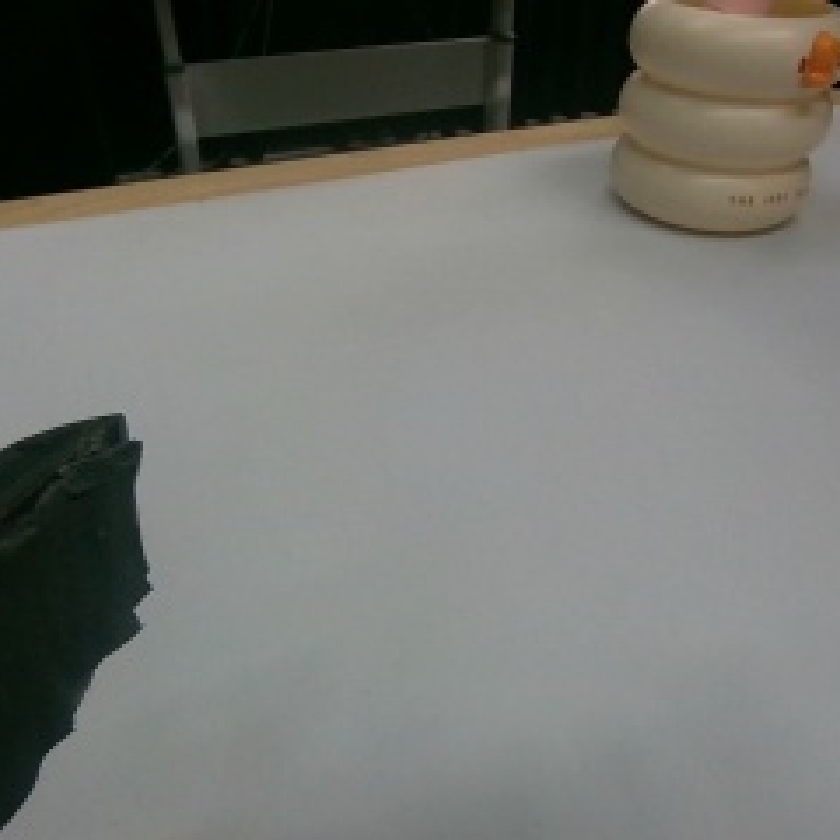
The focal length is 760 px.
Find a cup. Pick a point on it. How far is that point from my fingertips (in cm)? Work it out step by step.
Where the fingertips would meet: pixel (505, 470), depth ≈ 11.4 cm
Cup: pixel (729, 120), depth ≈ 34.8 cm
Forward = object depth - fingertip depth = 34.8 - 11.4 = 23.4 cm
Right of the fingertips ≈ 12.3 cm
Down from the fingertips ≈ -14.6 cm
Straight-line distance = √(forward² + right² + down²) = √(23.4² + 12.3² + (-14.6)²) = 30.2 cm
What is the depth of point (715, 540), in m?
0.219
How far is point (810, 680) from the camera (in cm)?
18.4
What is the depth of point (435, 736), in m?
0.172
